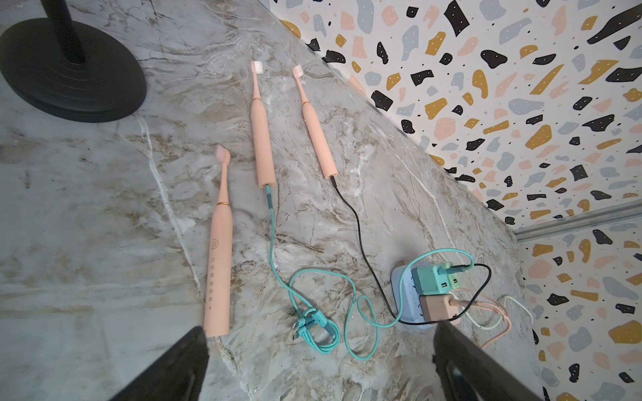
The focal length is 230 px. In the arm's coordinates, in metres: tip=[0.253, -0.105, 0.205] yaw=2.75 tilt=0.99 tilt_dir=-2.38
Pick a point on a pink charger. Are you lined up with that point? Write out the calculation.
Pink charger: pixel (436, 307)
Spot straight below the gripper: (227, 321)
Gap right in the image ≈ 0.294 m
Gap up in the image ≈ 0.014 m
Image right, in the arm's axes = (cos(yaw), sin(yaw)) = (cos(2.75), sin(2.75)) = (-0.924, 0.382)
Image up, in the arm's axes = (-sin(yaw), cos(yaw)) = (-0.382, -0.924)
Move = gap right * image right + gap up * image up = 0.294 * (-0.924, 0.382) + 0.014 * (-0.382, -0.924) = (-0.277, 0.099) m
Goal = tip + move = (0.253, -0.105) + (-0.277, 0.099) = (-0.024, -0.006) m
Length of the move = sqrt((-0.277)^2 + 0.099^2) = 0.294 m
Lined up (within 0.02 m)? 0.294 >= 0.02, so no
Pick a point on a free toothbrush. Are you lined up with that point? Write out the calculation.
Free toothbrush: pixel (218, 270)
Spot straight below the gripper: (227, 321)
Gap right in the image ≈ -0.016 m
Gap up in the image ≈ 0.047 m
Image right, in the arm's axes = (cos(yaw), sin(yaw)) = (cos(2.75), sin(2.75)) = (-0.924, 0.382)
Image up, in the arm's axes = (-sin(yaw), cos(yaw)) = (-0.382, -0.924)
Move = gap right * image right + gap up * image up = -0.016 * (-0.924, 0.382) + 0.047 * (-0.382, -0.924) = (-0.003, -0.050) m
Goal = tip + move = (0.253, -0.105) + (-0.003, -0.050) = (0.250, -0.155) m
Length of the move = sqrt((-0.003)^2 + (-0.050)^2) = 0.050 m
Lined up (within 0.02 m)? 0.050 >= 0.02, so no
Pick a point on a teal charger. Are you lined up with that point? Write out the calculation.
Teal charger: pixel (428, 279)
Spot straight below the gripper: (227, 321)
Gap right in the image ≈ 0.282 m
Gap up in the image ≈ 0.051 m
Image right, in the arm's axes = (cos(yaw), sin(yaw)) = (cos(2.75), sin(2.75)) = (-0.924, 0.382)
Image up, in the arm's axes = (-sin(yaw), cos(yaw)) = (-0.382, -0.924)
Move = gap right * image right + gap up * image up = 0.282 * (-0.924, 0.382) + 0.051 * (-0.382, -0.924) = (-0.280, 0.061) m
Goal = tip + move = (0.253, -0.105) + (-0.280, 0.061) = (-0.027, -0.044) m
Length of the move = sqrt((-0.280)^2 + 0.061^2) = 0.287 m
Lined up (within 0.02 m)? 0.287 >= 0.02, so no
